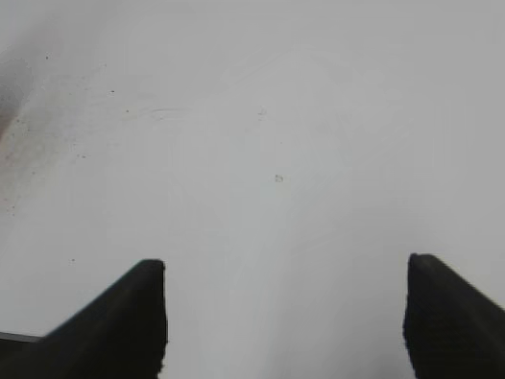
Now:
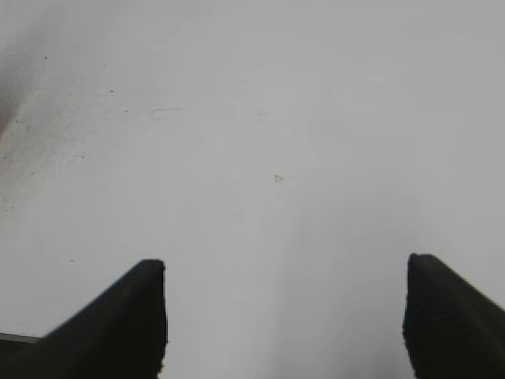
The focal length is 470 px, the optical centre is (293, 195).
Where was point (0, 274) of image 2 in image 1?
[2, 275]
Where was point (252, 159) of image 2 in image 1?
[252, 160]
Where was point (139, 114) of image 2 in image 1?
[140, 114]
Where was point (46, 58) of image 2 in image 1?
[47, 57]
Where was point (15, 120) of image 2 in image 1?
[16, 120]
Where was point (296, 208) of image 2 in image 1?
[297, 209]
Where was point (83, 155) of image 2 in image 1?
[84, 156]
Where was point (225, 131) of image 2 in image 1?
[226, 132]
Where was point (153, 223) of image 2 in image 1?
[154, 223]
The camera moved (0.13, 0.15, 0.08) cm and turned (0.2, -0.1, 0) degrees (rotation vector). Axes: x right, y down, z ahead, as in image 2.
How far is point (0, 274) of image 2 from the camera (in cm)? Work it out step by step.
In image 1: (2, 275)
Lens distortion: small
With the camera's turn undone = (2, 275) rotated by (-0.2, 0.1, 0) degrees = (3, 277)
Disparity in x = 3 - 0 = 3 px, too small to triangulate
Depth: about 36.6 cm
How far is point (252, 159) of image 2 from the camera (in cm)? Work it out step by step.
In image 1: (252, 160)
Lens distortion: small
With the camera's turn undone = (252, 160) rotated by (-0.2, 0.1, 0) degrees = (253, 162)
Disparity in y = 162 - 159 = 3 px, too small to triangulate
Depth: about 43.8 cm
